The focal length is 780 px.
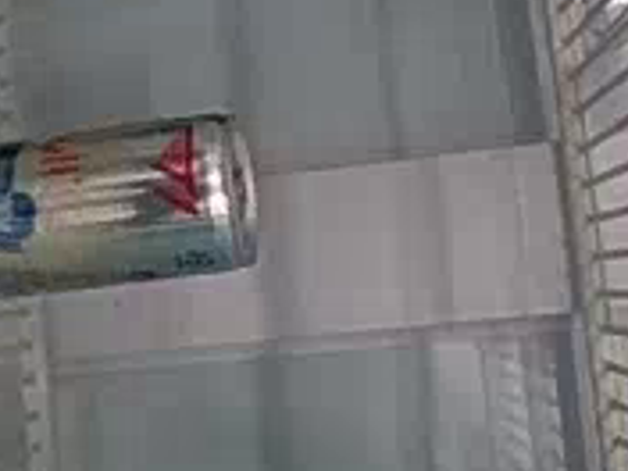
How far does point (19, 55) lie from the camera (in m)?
0.412

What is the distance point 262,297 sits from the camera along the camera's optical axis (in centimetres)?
39.3

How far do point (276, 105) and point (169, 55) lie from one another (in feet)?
0.215

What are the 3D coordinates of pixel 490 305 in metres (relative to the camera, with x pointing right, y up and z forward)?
(0.084, -0.034, 0.384)

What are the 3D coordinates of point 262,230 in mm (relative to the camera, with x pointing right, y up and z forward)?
(-27, 2, 394)

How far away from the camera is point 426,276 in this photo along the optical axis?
38.7 centimetres

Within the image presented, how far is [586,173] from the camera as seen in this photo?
0.369m

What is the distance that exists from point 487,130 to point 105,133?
227 mm

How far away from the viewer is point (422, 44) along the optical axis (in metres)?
0.414

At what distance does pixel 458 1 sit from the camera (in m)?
0.414

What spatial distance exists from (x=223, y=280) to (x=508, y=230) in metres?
0.143

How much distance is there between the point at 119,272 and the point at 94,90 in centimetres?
20.8

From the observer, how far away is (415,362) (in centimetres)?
40.5

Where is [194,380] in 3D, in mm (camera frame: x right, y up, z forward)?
(-65, -77, 409)

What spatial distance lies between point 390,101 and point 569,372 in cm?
16.5

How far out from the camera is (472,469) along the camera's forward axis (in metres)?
0.400

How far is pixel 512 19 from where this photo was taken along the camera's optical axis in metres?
0.412

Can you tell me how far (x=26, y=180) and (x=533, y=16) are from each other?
281 mm
